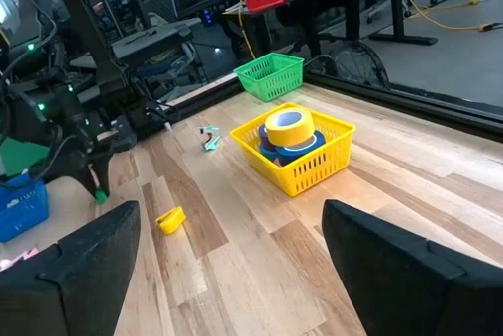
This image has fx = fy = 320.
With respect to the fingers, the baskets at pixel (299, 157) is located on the right.
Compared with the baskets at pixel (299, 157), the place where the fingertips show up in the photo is lower.
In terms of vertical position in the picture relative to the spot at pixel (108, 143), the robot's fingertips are further down.
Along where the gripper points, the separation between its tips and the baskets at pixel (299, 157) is 27 centimetres.
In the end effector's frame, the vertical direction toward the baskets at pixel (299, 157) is down.
